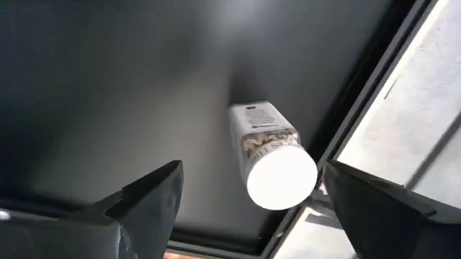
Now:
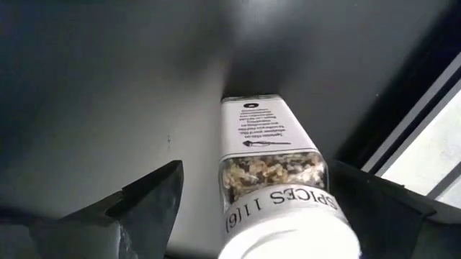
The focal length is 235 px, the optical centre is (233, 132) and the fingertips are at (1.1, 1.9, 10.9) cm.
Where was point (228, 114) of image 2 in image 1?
[237, 114]
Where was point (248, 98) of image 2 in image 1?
[248, 103]
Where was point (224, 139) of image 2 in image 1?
[236, 125]
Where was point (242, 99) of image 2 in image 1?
[244, 105]
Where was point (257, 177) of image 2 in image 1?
[262, 142]
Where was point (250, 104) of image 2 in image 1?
[250, 107]
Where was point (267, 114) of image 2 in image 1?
[262, 112]
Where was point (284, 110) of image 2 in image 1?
[272, 108]
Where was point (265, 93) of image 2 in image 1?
[258, 100]
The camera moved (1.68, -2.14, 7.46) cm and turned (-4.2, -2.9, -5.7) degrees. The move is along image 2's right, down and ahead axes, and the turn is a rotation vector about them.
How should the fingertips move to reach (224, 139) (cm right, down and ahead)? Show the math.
In image 1: (236, 125)
Lens distortion: small
With the camera's turn undone = (236, 125) rotated by (4.2, 2.9, 5.7) degrees = (249, 109)
Disparity in y = 109 - 139 = -30 px
Pixels from centre = 109 - 132 = -23 px
Depth = (focal length × move down - pixels from centre × move ahead) / disparity = (235 × (-2.14) - (-23) × 7.46) / (-30) = (-502.9 - (-171.58)) / (-30) = -331.32 / (-30) = 11.0 cm
Right of the camera = (x - centre x) × depth / focal length = (224 - 233) × 11.0 / 235 = -0.4 cm
Down from the camera = (y - centre y) × depth / focal length = (139 - 132) × 11.0 / 235 = 0.3 cm
Offset = (right, down, depth) - fingertips = (-0.4, 0.3, 11.0) - (1.1, 1.9, 10.9) = (-1.5, -1.6, 0.1) cm
Between the fingers? maybe
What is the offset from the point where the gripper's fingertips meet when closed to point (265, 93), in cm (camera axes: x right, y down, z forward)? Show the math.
In image 1: (258, 100)
Lens distortion: small
With the camera's turn undone = (258, 100) rotated by (4.2, 2.9, 5.7) degrees = (274, 85)
Disparity in x = 274 - 265 = 9 px, too small to triangulate
Depth by eye ≈ 15.8 cm
Right of the camera = (x - centre x) × depth / focal length = (265 - 233) × 15.8 / 235 = 2.2 cm
Down from the camera = (y - centre y) × depth / focal length = (93 - 132) × 15.8 / 235 = -2.6 cm
Offset = (right, down, depth) - fingertips = (2.2, -2.6, 15.8) - (1.1, 1.9, 10.9) = (1.1, -4.5, 4.9) cm
Between the fingers? no
